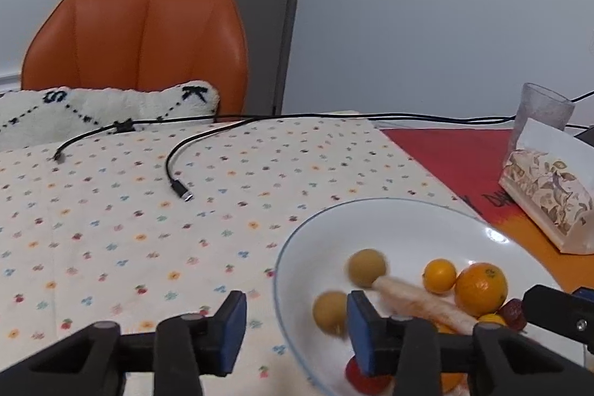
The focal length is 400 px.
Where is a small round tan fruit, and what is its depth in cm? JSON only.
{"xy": [367, 264], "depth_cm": 25.4}
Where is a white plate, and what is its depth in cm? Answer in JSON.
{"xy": [414, 232], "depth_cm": 30.1}
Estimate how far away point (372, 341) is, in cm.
10.3
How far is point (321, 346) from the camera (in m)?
0.21
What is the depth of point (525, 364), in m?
0.08
